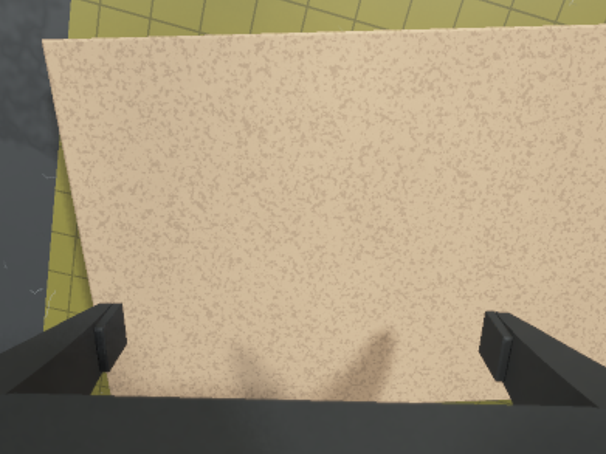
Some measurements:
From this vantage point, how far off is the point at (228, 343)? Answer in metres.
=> 0.189 metres
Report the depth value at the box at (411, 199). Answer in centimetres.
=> 17.5 centimetres
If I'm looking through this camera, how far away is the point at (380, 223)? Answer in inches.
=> 7.0 inches
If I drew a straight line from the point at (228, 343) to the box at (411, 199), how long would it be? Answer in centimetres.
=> 8.1 centimetres
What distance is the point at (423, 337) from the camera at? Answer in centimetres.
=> 19.1 centimetres
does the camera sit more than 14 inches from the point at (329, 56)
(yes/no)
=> no
